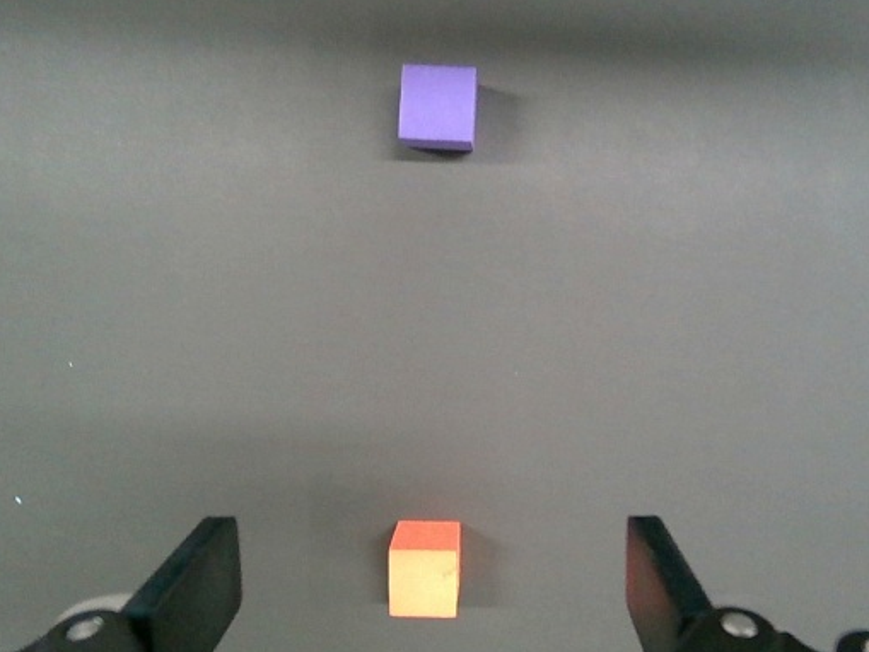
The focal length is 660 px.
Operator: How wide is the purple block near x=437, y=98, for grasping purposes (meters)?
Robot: Approximately 0.061 m.
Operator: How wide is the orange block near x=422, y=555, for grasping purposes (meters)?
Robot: Approximately 0.061 m.
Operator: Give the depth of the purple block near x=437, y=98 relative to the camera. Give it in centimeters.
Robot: 53.4 cm.
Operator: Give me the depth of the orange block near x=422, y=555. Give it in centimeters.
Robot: Roughly 57.8 cm.
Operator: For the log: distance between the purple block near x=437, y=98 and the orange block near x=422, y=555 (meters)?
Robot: That's roughly 0.390 m.
